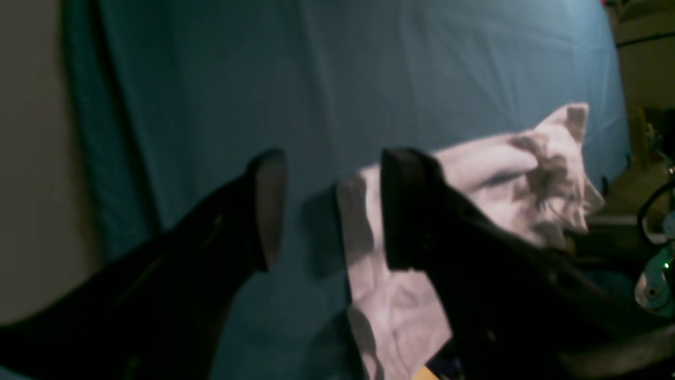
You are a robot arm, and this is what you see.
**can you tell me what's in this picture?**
a dark two-fingered gripper is reaching over a dark teal surface toward a crumpled pale cloth, with some dim clutter off to the right.

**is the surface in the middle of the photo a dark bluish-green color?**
yes, it's a dark teal.

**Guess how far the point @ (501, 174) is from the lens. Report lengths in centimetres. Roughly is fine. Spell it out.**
Forty-two centimetres.

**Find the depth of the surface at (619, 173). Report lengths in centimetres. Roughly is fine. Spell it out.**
Ninety-nine centimetres.

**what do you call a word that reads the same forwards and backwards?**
a palindrome

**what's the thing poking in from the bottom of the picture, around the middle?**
it's a black gripper with two blurry fingers.

